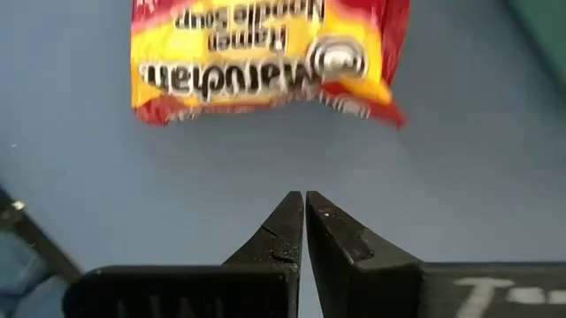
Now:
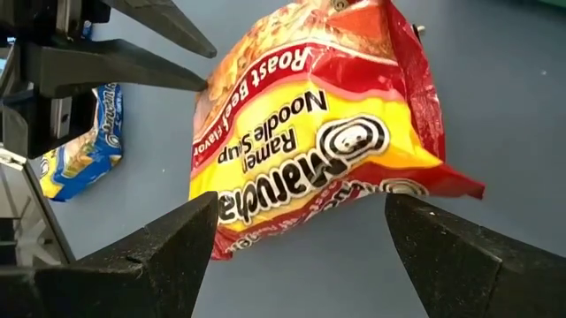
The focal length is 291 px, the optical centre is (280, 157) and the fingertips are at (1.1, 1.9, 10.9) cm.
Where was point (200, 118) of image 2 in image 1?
out of view
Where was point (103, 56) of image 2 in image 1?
out of view
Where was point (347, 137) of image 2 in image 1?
[335, 57]
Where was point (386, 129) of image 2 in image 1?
[366, 59]
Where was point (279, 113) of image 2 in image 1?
[273, 4]
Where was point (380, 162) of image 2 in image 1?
[347, 83]
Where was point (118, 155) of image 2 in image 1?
out of view
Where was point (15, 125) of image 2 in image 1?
out of view
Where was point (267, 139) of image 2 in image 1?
[251, 27]
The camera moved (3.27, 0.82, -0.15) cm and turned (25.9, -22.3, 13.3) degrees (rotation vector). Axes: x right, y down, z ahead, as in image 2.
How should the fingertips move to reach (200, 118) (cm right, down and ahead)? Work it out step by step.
Same point in image 1: out of view, so can't triangulate
Depth ≈ 16.0 cm
Right of the camera = (x - centre x) × depth / focal length = (200 - 280) × 16.0 / 291 = -4.4 cm
Down from the camera = (y - centre y) × depth / focal length = (118 - 157) × 16.0 / 291 = -2.1 cm
From the fingertips = (right, down, depth) - fingertips = (-4.4, -2.1, 16.0) - (1.1, 1.9, 10.9) = (-5.5, -4.0, 5.1) cm
Is that point where the fingertips would close? no
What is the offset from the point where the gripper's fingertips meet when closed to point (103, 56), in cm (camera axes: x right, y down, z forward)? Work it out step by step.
Same point in image 1: out of view, so can't triangulate
Depth ≈ 14.9 cm
Right of the camera = (x - centre x) × depth / focal length = (103 - 280) × 14.9 / 291 = -9.1 cm
Down from the camera = (y - centre y) × depth / focal length = (56 - 157) × 14.9 / 291 = -5.2 cm
From the fingertips = (right, down, depth) - fingertips = (-9.1, -5.2, 14.9) - (1.1, 1.9, 10.9) = (-10.2, -7.1, 4.0) cm
Is that point where the fingertips would close? no
